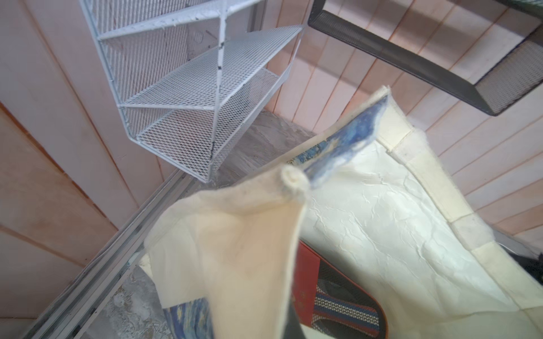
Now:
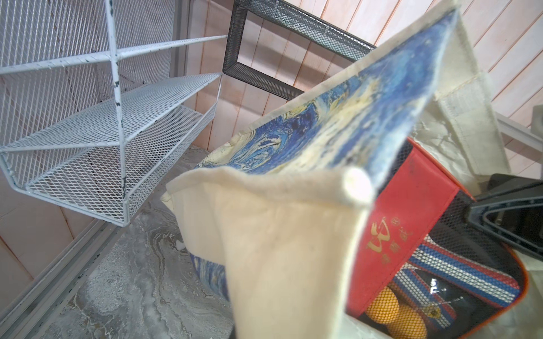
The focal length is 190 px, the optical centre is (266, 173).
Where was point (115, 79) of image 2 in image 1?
[221, 39]
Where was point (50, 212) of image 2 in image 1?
[149, 157]
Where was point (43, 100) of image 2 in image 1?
[148, 58]
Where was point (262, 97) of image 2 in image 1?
[344, 54]
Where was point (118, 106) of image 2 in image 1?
[219, 70]
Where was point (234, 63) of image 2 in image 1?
[319, 11]
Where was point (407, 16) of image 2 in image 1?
out of view
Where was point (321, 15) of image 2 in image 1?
out of view
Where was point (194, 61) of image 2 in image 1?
[273, 10]
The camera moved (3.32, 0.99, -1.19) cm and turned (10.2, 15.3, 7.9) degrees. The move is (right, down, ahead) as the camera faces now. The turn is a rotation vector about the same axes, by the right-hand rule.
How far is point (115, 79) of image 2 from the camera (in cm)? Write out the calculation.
Match in image 1: (221, 39)
Lens distortion: small, but non-square pixels can throw off triangulation
Estimated depth ≈ 12.6 cm
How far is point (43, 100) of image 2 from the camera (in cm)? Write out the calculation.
Match in image 1: (148, 58)
Lens distortion: small, but non-square pixels can throw off triangulation
Estimated depth ≈ 19.7 cm
